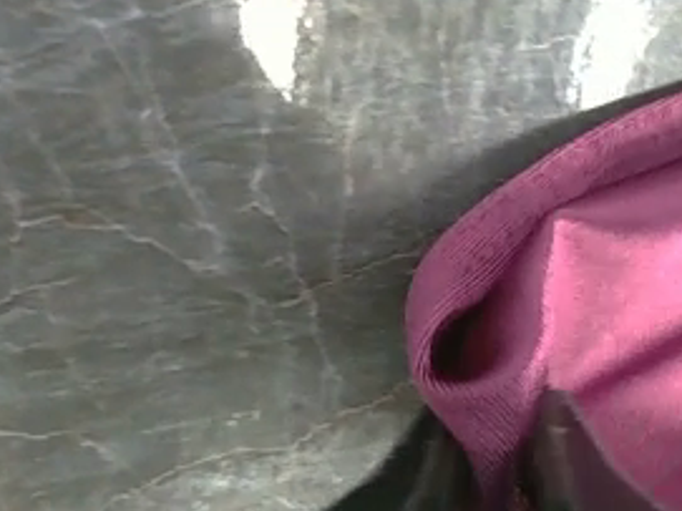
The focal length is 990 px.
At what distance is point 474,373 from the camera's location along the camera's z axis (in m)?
0.141

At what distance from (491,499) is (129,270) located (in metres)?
0.057

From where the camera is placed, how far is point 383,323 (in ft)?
0.481

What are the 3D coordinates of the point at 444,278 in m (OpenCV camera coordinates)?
(0.015, 0.003, 0.141)

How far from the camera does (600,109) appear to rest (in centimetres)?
14.3

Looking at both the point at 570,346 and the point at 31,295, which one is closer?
the point at 31,295

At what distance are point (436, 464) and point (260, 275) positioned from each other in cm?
3.8

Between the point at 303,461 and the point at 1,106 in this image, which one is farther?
the point at 303,461

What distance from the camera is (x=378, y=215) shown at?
13.9 centimetres

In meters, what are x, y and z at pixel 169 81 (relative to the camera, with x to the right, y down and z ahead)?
(-0.020, -0.020, 0.122)

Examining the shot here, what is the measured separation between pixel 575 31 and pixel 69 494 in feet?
0.311

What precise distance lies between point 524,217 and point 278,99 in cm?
4.0

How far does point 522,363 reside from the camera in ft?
0.443

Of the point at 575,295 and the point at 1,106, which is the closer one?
the point at 1,106

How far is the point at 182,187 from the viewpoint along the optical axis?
0.128m

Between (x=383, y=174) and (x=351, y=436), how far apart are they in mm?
43

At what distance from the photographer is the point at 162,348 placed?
0.448 ft

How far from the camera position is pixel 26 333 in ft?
0.426

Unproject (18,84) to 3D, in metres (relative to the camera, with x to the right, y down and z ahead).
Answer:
(-0.035, -0.019, 0.117)

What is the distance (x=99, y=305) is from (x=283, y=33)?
4.1 centimetres

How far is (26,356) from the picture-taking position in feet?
0.430
